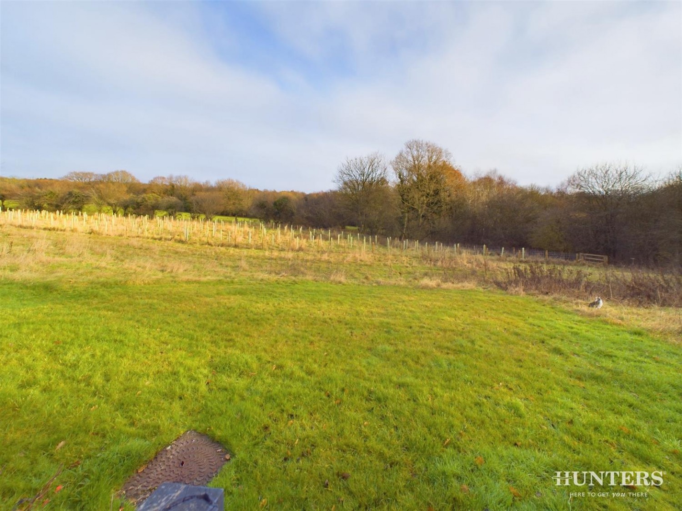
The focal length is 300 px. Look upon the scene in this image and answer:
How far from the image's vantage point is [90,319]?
577 cm

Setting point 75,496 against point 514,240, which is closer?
point 75,496

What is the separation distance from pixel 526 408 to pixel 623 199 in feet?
103

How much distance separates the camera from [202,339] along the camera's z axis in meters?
5.27

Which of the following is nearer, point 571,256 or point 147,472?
point 147,472

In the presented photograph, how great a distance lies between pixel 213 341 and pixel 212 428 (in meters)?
2.41

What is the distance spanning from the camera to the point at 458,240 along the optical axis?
112ft

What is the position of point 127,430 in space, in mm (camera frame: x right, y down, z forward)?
(-2035, 1676, 2891)

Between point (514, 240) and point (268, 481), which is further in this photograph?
point (514, 240)

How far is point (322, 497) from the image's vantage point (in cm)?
231

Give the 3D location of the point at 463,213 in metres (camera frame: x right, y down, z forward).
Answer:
(14.16, -4.87, 34.84)

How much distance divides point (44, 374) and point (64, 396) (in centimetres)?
70

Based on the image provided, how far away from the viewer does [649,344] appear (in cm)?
610

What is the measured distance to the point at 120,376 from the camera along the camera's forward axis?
3.82m

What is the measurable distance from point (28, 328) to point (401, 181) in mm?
34152

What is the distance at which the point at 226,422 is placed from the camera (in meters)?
3.11

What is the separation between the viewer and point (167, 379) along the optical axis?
12.8ft

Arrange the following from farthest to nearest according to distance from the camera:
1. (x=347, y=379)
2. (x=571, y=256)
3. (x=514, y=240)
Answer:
(x=514, y=240), (x=571, y=256), (x=347, y=379)

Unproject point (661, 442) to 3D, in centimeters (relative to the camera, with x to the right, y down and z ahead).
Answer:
(328, 192, 310)

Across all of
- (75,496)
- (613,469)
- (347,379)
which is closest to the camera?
(75,496)

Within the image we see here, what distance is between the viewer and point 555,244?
91.7ft

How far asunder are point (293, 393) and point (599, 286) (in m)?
13.7

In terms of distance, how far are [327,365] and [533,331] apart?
4935 mm
